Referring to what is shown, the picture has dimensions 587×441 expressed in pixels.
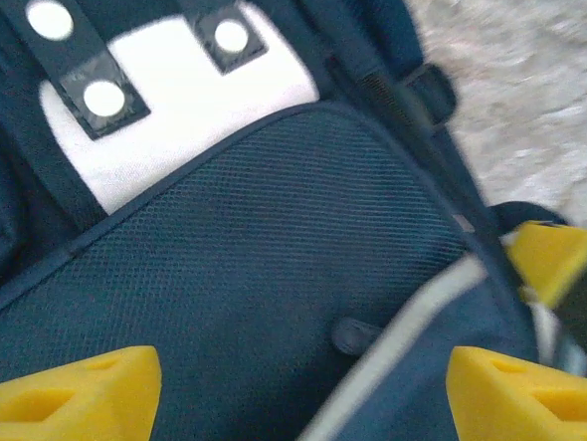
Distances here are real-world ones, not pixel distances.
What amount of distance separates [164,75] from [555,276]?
167mm

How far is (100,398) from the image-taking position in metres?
0.068

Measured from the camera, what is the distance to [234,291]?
0.139 meters

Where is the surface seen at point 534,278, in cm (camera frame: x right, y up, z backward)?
(9.0, -2.2, -14.5)

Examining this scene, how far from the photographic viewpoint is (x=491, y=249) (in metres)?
0.158

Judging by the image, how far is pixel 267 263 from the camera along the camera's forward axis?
0.144m

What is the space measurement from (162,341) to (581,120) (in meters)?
0.353

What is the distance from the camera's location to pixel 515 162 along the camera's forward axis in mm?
286

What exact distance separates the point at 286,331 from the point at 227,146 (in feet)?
0.235

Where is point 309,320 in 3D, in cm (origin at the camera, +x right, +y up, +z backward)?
(0.6, -3.8, -14.7)

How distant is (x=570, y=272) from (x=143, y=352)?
0.451 ft

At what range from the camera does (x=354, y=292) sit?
152 millimetres

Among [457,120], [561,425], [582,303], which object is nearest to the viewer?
[561,425]

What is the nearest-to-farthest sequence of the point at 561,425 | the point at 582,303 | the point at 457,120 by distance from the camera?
the point at 561,425 < the point at 582,303 < the point at 457,120

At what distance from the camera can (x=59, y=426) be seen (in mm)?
59

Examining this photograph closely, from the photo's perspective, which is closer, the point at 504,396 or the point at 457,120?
the point at 504,396

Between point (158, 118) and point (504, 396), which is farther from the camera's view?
point (158, 118)

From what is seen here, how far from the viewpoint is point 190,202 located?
0.452ft

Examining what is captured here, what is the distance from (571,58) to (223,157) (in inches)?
12.75

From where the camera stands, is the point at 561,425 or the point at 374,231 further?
the point at 374,231

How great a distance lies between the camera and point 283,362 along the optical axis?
0.143 m

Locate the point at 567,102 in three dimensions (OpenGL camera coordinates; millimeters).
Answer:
(219, 94, -310)
